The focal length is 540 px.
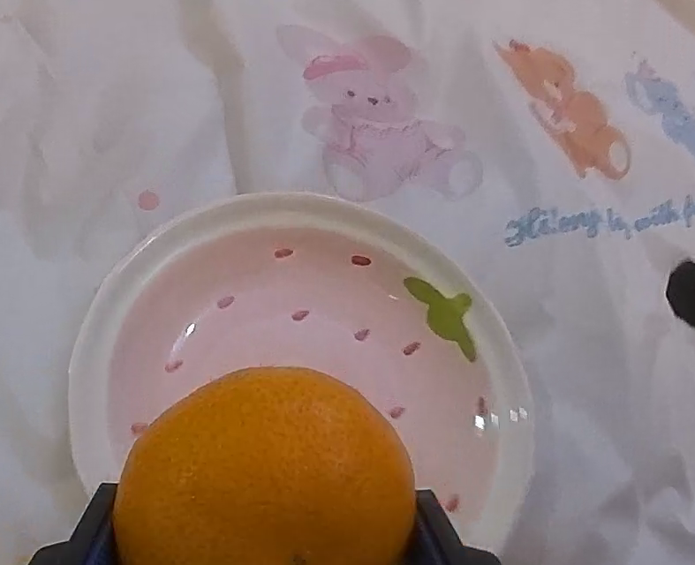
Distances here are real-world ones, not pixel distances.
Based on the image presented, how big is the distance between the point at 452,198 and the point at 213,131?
0.138m

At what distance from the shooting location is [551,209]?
0.316 meters

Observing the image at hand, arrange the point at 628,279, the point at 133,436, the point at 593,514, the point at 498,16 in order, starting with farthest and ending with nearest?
the point at 498,16, the point at 628,279, the point at 593,514, the point at 133,436

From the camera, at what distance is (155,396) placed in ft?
0.687

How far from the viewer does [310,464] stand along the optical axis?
0.291 feet

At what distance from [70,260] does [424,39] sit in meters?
0.292

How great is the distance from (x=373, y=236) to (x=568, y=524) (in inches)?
6.70

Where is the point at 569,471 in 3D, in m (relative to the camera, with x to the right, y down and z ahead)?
(0.113, 0.089, 0.242)

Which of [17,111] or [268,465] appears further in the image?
[17,111]

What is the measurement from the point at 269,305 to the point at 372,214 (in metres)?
0.068

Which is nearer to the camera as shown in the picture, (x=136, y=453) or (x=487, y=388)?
(x=136, y=453)

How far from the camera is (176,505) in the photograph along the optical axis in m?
0.082

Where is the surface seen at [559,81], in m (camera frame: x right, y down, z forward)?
(0.175, -0.166, 0.401)

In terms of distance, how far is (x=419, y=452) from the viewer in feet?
0.777

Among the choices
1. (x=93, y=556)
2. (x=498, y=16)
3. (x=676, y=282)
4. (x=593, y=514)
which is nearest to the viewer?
(x=93, y=556)

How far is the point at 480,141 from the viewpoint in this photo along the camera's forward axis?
1.104ft

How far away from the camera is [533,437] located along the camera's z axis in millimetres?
249

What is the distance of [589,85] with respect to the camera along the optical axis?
412 millimetres

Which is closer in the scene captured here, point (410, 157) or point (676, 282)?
point (676, 282)

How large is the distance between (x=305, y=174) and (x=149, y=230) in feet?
0.294

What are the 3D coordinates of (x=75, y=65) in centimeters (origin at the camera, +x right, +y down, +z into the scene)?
(-15.3, -13.4, 27.5)

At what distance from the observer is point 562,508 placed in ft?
0.760

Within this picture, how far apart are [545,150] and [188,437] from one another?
318mm
